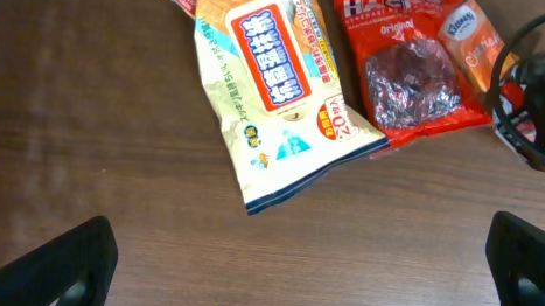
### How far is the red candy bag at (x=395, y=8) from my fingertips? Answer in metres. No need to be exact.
0.28m

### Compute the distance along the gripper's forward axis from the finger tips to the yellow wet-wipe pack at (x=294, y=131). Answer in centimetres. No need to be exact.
21cm

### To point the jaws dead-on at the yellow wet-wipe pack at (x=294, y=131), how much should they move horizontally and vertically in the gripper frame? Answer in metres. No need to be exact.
left 0.01m; down 0.10m

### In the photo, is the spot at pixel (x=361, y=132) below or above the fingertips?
above

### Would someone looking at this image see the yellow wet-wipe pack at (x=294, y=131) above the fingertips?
yes

